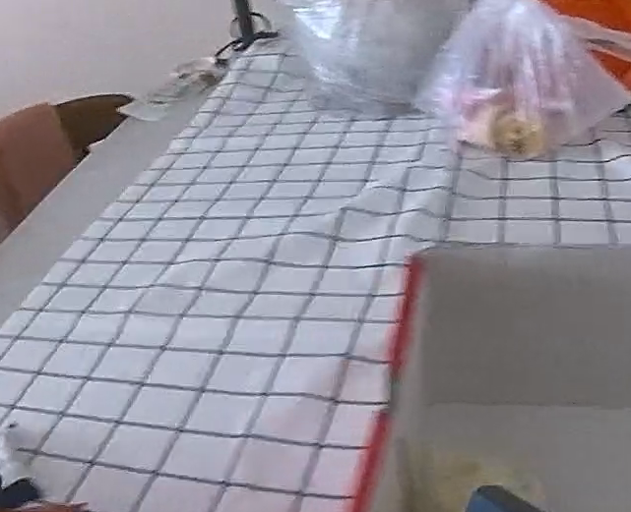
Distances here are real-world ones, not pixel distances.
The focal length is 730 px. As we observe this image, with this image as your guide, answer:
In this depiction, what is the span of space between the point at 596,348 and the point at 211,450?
0.24m

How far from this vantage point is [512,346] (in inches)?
16.09

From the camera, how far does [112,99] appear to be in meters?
1.06

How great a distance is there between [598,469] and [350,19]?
0.58m

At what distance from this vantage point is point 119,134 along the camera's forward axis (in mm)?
951

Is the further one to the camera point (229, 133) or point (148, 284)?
point (229, 133)

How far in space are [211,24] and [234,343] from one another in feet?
2.81

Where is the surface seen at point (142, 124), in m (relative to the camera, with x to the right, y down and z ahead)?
(-0.233, -0.183, 0.975)

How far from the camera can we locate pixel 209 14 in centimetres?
122.6

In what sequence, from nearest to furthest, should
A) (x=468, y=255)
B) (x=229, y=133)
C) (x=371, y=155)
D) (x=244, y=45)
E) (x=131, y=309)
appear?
(x=468, y=255)
(x=131, y=309)
(x=371, y=155)
(x=229, y=133)
(x=244, y=45)

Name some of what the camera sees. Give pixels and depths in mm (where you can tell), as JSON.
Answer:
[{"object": "yellowish bag", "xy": [454, 488]}, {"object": "orange case", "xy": [582, 10], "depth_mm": 700}]

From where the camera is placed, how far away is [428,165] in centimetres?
70.6

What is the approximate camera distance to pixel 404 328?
0.34 meters

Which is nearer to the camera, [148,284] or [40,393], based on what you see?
[40,393]

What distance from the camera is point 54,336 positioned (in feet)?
1.88

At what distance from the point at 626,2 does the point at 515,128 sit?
0.635ft

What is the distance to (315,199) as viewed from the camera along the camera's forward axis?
0.69 metres

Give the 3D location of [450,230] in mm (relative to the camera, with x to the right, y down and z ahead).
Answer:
(114, -22, 613)
